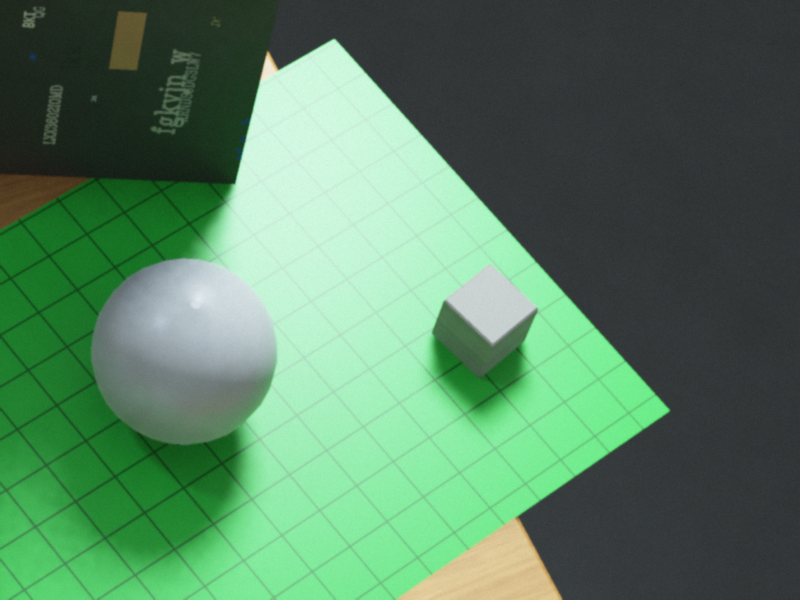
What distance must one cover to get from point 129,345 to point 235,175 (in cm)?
12.5

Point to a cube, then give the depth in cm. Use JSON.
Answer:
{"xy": [484, 320], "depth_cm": 109.1}

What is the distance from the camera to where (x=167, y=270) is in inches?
40.81

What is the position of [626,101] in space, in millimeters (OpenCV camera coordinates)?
(177, -155, 2283)

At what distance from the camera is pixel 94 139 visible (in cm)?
109.9

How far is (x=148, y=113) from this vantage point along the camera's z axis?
1087 millimetres

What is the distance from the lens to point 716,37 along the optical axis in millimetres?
2332

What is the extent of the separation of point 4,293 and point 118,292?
0.068 meters

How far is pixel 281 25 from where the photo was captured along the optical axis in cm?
226.1

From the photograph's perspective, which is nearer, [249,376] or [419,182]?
[249,376]

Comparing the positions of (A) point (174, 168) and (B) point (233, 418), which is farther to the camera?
(A) point (174, 168)

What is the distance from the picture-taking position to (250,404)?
1.039 m

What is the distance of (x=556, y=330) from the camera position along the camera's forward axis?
3.691ft

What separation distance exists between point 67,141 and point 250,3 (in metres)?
0.108

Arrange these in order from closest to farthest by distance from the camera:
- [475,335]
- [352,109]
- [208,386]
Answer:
1. [208,386]
2. [475,335]
3. [352,109]

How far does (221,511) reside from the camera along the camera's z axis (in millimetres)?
1059

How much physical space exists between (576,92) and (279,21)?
23.7 cm

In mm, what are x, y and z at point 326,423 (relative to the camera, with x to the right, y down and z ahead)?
(-27, 46, 1086)
